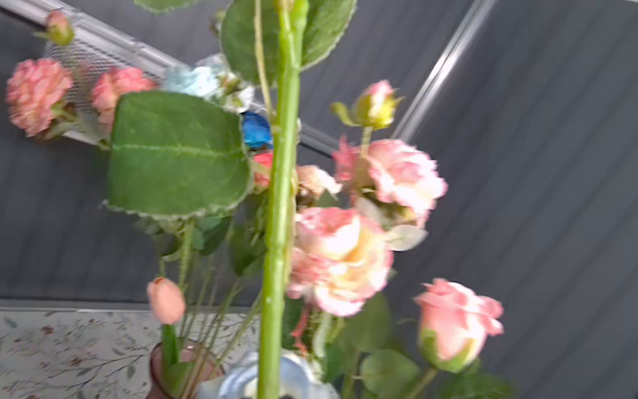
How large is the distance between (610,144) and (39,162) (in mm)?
954

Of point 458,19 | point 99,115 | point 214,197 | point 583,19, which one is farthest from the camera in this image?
point 458,19

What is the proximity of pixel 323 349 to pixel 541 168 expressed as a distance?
685 mm

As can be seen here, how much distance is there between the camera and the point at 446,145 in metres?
0.96

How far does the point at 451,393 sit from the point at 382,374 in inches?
2.08

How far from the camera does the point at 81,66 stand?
41.4 cm

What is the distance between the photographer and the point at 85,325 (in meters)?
0.67

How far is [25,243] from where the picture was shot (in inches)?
24.14

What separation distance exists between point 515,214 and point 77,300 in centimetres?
87.6

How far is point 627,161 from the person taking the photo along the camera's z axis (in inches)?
29.50

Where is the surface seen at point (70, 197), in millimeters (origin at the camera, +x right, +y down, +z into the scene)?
(-422, -4, 620)

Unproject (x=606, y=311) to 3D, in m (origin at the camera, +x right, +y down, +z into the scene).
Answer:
(0.463, 0.171, 0.733)

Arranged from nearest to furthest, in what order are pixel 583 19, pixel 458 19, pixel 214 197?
1. pixel 214 197
2. pixel 583 19
3. pixel 458 19

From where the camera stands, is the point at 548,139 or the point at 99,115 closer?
the point at 99,115

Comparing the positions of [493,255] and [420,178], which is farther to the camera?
[493,255]

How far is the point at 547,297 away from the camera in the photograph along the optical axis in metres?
0.79

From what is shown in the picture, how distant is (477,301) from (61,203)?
0.63 metres

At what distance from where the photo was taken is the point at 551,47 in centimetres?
85.2

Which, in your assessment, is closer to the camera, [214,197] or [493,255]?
[214,197]

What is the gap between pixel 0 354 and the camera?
1.766 feet

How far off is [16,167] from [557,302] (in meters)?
0.93

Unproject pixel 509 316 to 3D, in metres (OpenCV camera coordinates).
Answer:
(0.352, 0.207, 0.819)

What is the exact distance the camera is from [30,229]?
0.61 m
